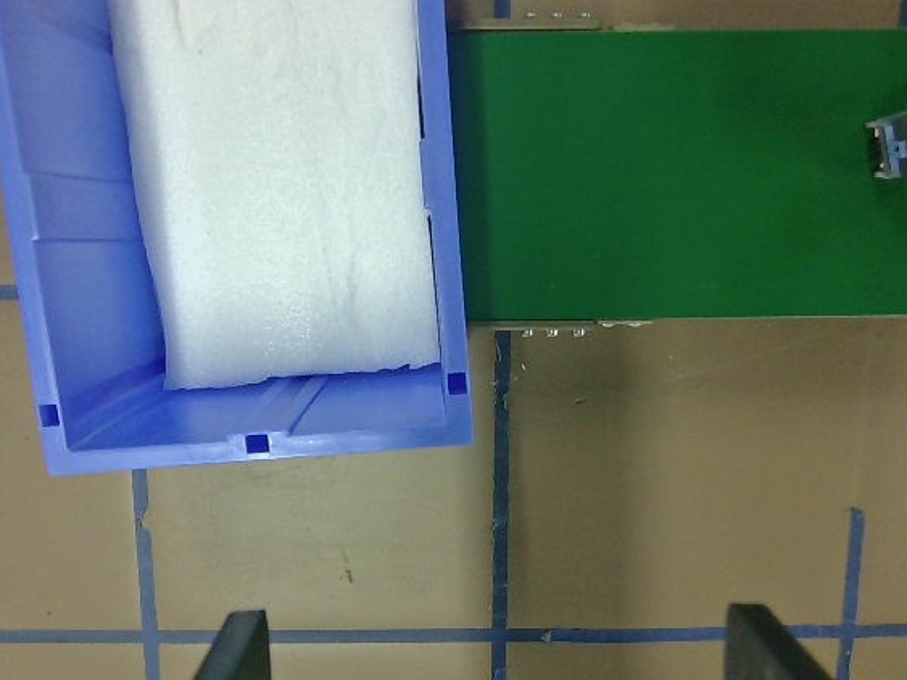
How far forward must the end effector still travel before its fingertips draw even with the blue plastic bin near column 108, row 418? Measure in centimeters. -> 22.2 centimeters
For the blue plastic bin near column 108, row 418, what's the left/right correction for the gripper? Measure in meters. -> left: 0.180 meters
